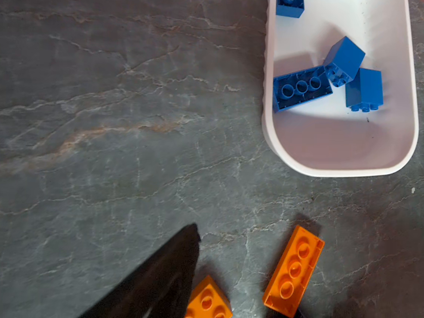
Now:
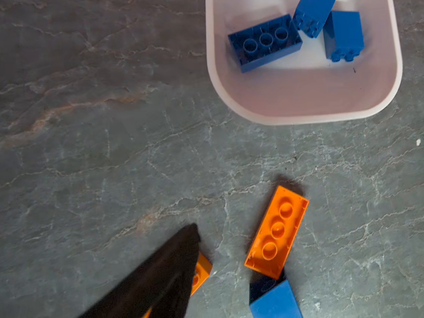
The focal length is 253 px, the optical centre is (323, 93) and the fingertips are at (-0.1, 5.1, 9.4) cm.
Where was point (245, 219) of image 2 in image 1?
[264, 257]
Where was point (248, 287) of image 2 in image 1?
out of view
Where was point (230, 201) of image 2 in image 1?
[251, 238]
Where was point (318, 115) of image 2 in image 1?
[347, 169]
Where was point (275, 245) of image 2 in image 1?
[292, 284]
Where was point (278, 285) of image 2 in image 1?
out of view
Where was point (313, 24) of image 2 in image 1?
[342, 78]
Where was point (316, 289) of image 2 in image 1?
out of view
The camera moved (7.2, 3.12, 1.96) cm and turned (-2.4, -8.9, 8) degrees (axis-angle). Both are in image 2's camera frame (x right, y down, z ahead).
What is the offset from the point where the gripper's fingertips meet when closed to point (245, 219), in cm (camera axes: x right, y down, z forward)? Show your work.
Same point in image 1: (264, 257)
Lens distortion: small
Corrected for the turn = (264, 257) rotated by (2.4, 8.9, -8) degrees = (327, 243)
Shift in x = 327 − 245 = 82 px
Pixels from centre = 327 − 323 = 4 px
Depth = (focal length × move right − pixels from centre × move ahead) ÷ shift = (253 × 7.2 − 4 × 1.96) ÷ 82 = (1821.6 − 7.84) ÷ 82 = 1813.76 ÷ 82 = 22.1 cm
Right of the camera ≈ -6.7 cm
Down from the camera ≈ 10.3 cm
Offset = (right, down, depth) − fingertips = (-6.7, 10.3, 22.1) − (-0.1, 5.1, 9.4) = (-6.6, 5.2, 12.7) cm
Would the fingertips close on that exact spot? no
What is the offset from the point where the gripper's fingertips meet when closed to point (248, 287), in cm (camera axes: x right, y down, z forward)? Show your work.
Same point in image 1: out of view, so can't triangulate
Depth by eye ≈ 21.8 cm
Right of the camera ≈ -6.4 cm
Down from the camera ≈ 15.6 cm
Offset = (right, down, depth) − fingertips = (-6.4, 15.6, 21.8) − (-0.1, 5.1, 9.4) = (-6.3, 10.5, 12.4) cm
Would the fingertips close on that exact spot? no
